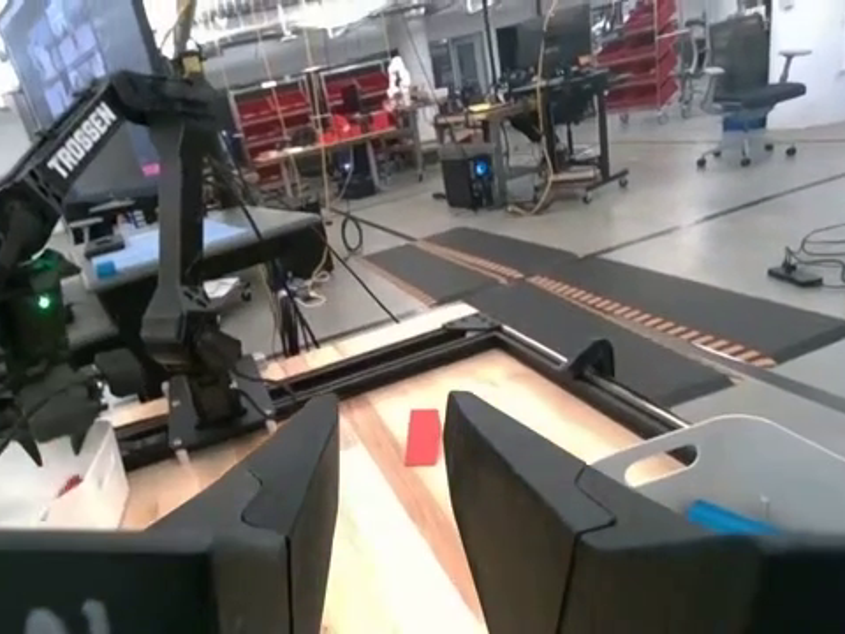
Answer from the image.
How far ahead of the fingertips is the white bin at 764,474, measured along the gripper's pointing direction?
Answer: Roughly 23.3 centimetres.
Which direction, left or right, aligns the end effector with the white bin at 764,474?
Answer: Right.
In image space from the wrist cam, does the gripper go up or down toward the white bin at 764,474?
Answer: Down.
